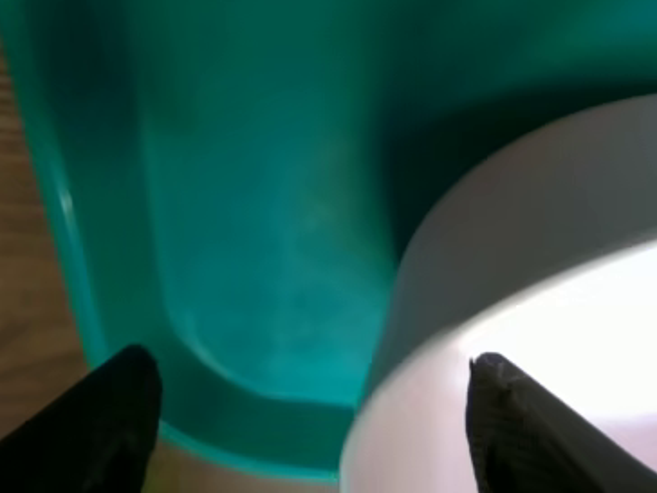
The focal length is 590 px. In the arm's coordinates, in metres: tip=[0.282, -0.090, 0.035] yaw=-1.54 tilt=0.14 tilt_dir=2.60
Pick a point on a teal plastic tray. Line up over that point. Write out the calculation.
Teal plastic tray: at (304, 15)
Spot straight below the gripper: (328, 212)
Gap right in the image ≈ -0.006 m
Gap up in the image ≈ 0.045 m
Image right, in the arm's axes = (cos(yaw), sin(yaw)) = (cos(-1.54), sin(-1.54)) = (0.031, -1.000)
Image up, in the arm's axes = (-sin(yaw), cos(yaw)) = (1.000, 0.031)
Move = gap right * image right + gap up * image up = -0.006 * (0.031, -1.000) + 0.045 * (1.000, 0.031) = (0.045, 0.007) m
Target = tip + move = (0.282, -0.090) + (0.045, 0.007) = (0.327, -0.083) m
Length of the move = sqrt(0.045^2 + 0.007^2) = 0.046 m
Already lined up (within 0.02 m)? 0.046 >= 0.02, so no
